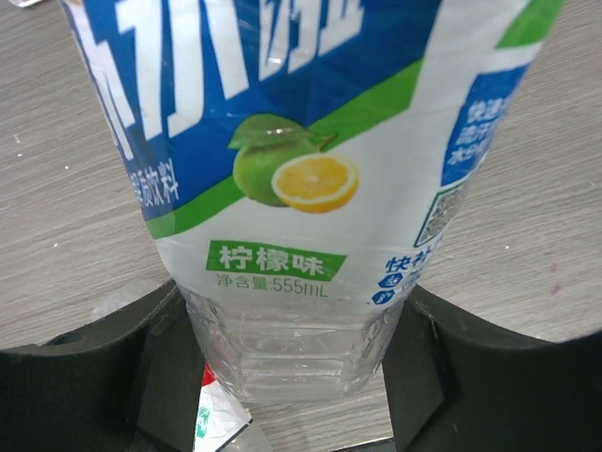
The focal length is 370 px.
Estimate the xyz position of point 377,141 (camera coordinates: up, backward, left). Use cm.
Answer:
(1.3, -5.5, -1.1)

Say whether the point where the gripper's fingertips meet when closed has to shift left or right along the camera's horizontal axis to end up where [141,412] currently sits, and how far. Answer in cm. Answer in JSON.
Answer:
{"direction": "left", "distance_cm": 3.1}

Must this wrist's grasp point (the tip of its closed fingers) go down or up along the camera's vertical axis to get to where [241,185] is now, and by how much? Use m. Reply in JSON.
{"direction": "up", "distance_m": 0.025}

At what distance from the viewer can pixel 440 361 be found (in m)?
0.077

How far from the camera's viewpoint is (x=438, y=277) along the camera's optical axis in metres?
0.274

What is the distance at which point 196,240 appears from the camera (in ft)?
0.236

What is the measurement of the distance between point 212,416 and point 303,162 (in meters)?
0.225

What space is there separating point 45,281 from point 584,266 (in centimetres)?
43.6

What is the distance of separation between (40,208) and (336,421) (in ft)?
1.050

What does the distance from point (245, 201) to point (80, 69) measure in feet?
1.276

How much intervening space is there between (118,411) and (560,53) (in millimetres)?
362

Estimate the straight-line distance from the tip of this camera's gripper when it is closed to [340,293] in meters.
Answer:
0.069

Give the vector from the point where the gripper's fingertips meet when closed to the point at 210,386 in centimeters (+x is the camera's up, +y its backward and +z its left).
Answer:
(-8.7, -9.4, 5.7)

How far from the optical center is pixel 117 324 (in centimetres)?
8.6

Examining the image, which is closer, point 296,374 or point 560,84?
point 296,374

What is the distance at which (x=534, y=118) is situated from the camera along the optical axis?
280 mm

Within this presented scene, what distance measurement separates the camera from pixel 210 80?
5.1cm

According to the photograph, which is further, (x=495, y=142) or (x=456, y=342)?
(x=495, y=142)

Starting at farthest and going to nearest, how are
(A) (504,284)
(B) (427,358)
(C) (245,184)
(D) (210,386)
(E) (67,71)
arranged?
(E) (67,71) → (A) (504,284) → (D) (210,386) → (B) (427,358) → (C) (245,184)

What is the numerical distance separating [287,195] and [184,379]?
7.5 centimetres

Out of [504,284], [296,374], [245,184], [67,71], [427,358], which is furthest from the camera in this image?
[67,71]

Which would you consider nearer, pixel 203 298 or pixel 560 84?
pixel 203 298

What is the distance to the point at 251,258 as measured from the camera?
0.244 ft

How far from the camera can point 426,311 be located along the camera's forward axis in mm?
94

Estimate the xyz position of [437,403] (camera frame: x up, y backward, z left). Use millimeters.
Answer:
(-38, -79, -29)

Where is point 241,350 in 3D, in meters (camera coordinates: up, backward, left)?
(-0.036, -0.108, 0.018)

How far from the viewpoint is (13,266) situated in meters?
0.335
